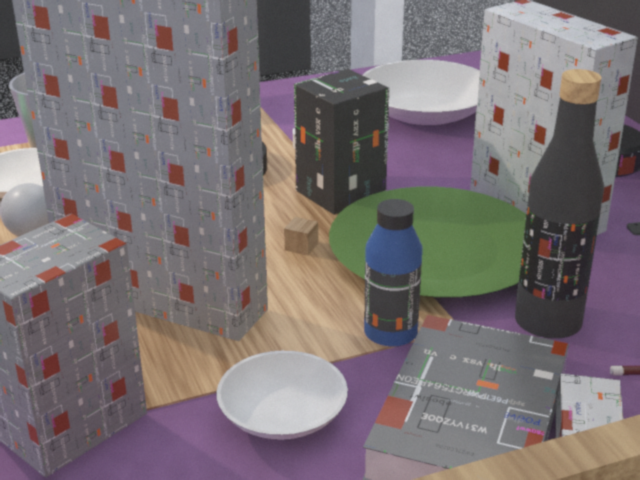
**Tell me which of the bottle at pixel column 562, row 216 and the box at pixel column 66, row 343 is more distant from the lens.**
the bottle

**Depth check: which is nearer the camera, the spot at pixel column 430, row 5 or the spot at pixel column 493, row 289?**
the spot at pixel column 493, row 289

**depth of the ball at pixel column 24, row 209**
38.8 inches

